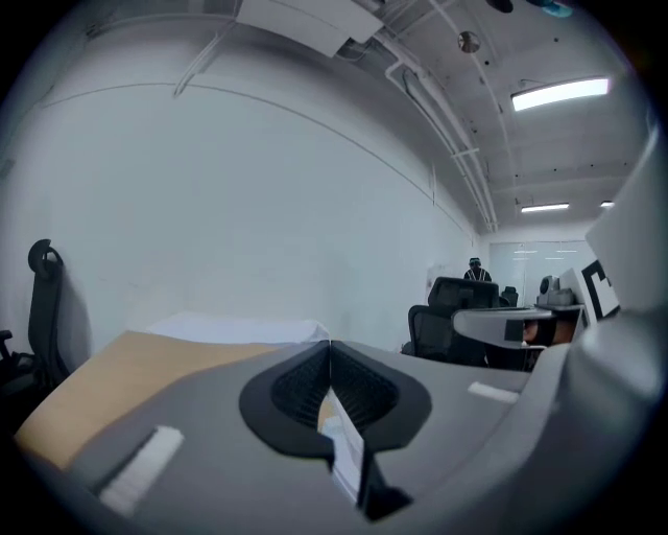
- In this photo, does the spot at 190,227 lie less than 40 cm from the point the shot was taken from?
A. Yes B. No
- B. No
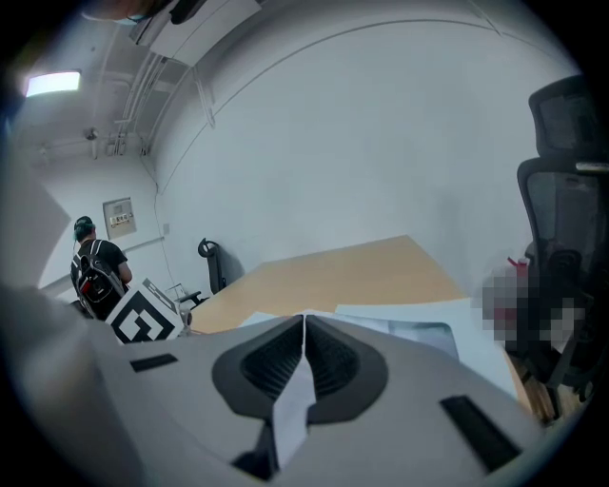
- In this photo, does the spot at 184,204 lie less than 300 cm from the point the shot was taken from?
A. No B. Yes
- B. Yes
